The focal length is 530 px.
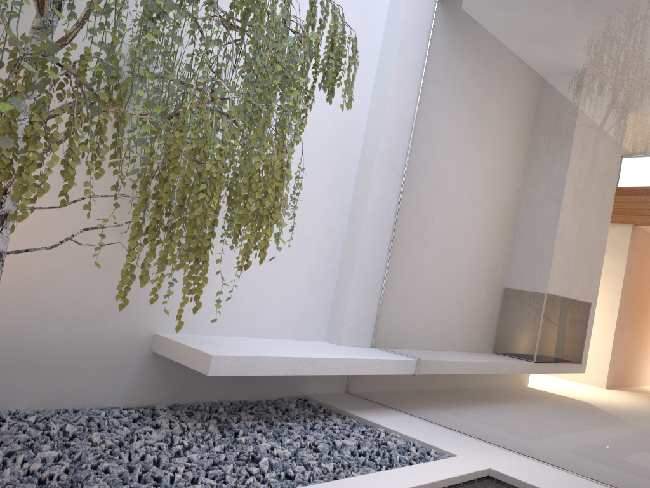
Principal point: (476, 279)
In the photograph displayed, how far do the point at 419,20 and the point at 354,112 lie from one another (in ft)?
2.89

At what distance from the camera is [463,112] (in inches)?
150

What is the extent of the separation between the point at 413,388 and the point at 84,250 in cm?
208

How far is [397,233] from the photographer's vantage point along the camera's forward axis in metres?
4.05

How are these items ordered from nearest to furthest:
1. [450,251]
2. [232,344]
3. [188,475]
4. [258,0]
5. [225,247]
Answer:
[258,0] → [188,475] → [232,344] → [225,247] → [450,251]

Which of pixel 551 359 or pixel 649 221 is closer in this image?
pixel 649 221

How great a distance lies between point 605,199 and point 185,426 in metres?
2.53

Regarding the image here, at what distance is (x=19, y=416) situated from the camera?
252 centimetres

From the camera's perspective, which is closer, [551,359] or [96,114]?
[96,114]

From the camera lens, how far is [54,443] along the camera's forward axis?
2.24m

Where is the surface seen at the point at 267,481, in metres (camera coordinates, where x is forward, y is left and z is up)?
(2.21, 0.85, -0.83)

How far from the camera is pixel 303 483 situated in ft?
7.46

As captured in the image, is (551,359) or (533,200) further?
(533,200)

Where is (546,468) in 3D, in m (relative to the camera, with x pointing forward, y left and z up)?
(2.94, -0.41, -1.04)

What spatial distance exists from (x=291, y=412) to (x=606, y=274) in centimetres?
213

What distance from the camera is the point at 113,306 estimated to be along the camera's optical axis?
2844 millimetres

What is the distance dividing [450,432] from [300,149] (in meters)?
2.14

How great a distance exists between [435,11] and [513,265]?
7.32 ft

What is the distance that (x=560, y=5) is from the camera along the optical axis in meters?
3.43

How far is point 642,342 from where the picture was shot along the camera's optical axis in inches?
110

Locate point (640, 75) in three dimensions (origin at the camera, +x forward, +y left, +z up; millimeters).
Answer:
(3018, -911, 1154)

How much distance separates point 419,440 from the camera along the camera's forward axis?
311 cm

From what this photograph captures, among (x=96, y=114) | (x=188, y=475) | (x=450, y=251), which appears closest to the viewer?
(x=96, y=114)
